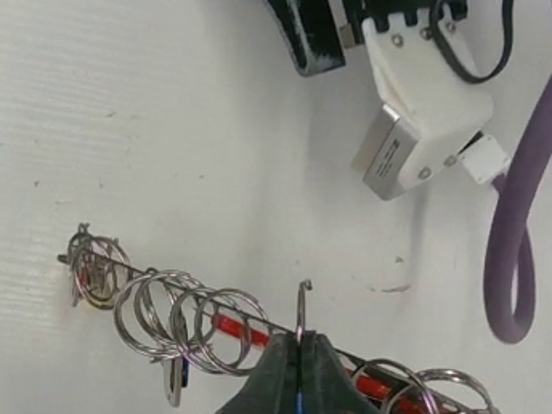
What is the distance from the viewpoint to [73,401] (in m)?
0.31

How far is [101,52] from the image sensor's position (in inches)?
13.81

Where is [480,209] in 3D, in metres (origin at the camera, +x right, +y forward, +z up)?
(0.121, 0.406, -0.002)

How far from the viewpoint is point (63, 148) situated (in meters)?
0.34

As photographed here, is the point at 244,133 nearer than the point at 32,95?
No

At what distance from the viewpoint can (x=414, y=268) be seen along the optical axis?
0.38 meters

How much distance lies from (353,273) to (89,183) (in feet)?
0.47

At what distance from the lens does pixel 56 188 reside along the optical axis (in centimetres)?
33.1

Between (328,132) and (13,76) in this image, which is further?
(328,132)

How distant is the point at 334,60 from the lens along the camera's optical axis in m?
0.29

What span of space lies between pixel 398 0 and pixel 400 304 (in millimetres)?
165

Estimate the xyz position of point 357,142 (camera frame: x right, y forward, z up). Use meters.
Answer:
(0.045, 0.387, 0.035)

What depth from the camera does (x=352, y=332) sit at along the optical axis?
36.3 cm

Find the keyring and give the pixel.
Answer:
(178, 315)

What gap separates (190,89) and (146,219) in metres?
0.07

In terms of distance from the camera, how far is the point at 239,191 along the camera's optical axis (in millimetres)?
359

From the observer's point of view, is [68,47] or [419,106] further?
[68,47]

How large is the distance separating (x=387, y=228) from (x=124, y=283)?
0.479 feet
